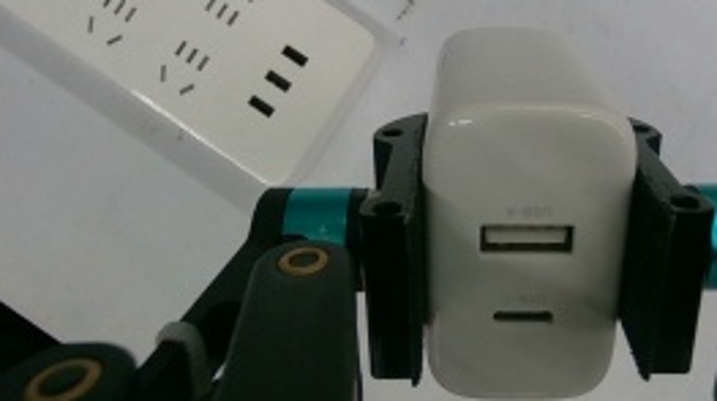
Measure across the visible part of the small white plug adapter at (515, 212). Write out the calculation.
Real size ≈ 3.0 cm
Edge pixels: (429, 212), (628, 212)
Size in pixels = 628 − 429 = 199 px
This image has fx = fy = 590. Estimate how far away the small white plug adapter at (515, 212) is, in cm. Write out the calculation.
Distance from the camera = focal length × real size / size in pixels = 590 × 3.0 / 199 = 8.9 cm
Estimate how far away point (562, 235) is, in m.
0.089
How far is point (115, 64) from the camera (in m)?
0.273
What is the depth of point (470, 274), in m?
0.091
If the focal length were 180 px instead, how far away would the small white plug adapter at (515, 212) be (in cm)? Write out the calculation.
Distance from the camera = focal length × real size / size in pixels = 180 × 3.0 / 199 = 2.7 cm
